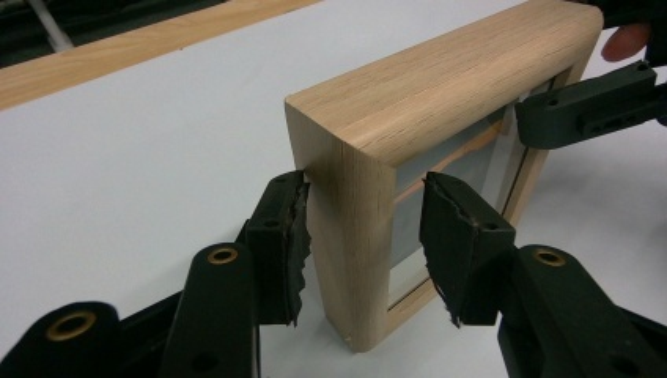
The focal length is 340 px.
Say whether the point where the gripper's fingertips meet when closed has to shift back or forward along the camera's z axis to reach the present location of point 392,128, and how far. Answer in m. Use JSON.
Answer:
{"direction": "back", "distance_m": 0.031}

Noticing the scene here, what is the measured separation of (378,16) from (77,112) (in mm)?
296

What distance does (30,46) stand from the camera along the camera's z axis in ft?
4.340

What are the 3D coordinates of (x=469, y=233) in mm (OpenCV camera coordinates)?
(29, 9, 72)

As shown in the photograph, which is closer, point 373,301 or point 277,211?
point 277,211

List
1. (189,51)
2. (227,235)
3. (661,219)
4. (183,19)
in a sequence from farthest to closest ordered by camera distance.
(183,19), (189,51), (661,219), (227,235)

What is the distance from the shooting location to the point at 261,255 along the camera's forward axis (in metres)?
0.073

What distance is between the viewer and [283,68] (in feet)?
0.985

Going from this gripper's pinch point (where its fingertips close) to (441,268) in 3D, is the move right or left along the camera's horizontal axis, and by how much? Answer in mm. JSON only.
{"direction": "right", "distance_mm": 17}

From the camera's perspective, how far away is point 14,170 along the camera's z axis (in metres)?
0.215

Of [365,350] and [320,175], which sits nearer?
[320,175]

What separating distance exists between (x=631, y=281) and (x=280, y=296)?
221 mm

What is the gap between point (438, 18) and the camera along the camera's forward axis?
377mm

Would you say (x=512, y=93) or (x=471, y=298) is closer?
(x=471, y=298)

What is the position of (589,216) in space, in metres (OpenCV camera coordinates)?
(0.168, 0.018, 0.222)

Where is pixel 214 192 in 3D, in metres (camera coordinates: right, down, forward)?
(-0.075, 0.002, 0.215)

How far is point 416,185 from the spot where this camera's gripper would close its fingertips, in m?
0.017

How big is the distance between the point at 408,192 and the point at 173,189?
16.6 centimetres

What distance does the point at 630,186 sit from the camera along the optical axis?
0.790ft

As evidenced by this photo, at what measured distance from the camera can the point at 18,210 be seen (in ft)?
0.650

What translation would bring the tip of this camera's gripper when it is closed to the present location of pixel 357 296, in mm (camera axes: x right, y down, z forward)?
(-2, 34, 2)

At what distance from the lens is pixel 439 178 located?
90 mm

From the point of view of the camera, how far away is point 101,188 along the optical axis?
0.211 m

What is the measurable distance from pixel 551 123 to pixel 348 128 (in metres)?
0.087

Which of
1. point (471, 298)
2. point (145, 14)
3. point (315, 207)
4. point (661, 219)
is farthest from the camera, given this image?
point (145, 14)

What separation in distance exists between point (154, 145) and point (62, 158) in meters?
0.058

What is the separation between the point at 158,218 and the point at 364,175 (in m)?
0.164
